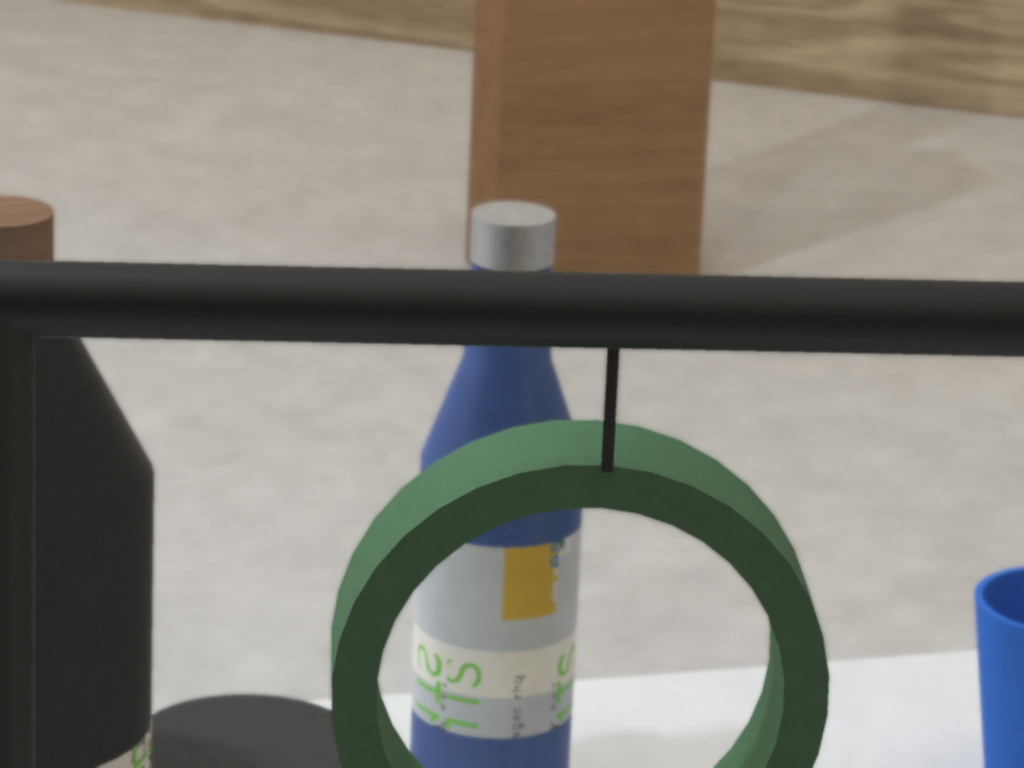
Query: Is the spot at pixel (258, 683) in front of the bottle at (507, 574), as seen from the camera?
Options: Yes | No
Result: No
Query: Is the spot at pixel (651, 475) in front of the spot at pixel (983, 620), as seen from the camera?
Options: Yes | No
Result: Yes
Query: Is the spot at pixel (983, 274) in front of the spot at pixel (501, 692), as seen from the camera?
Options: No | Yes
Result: No
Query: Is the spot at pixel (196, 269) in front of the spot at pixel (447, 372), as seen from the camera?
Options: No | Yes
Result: Yes
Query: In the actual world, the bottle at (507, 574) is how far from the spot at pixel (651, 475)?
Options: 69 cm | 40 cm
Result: 69 cm
